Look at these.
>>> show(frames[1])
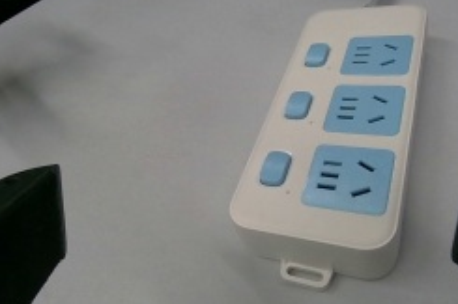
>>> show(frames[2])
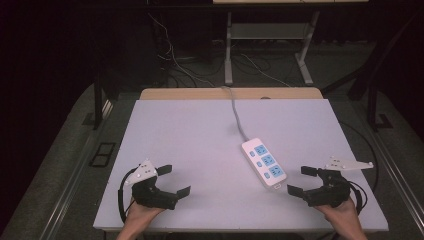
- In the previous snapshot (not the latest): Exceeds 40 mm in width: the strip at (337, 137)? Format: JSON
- {"value": true}
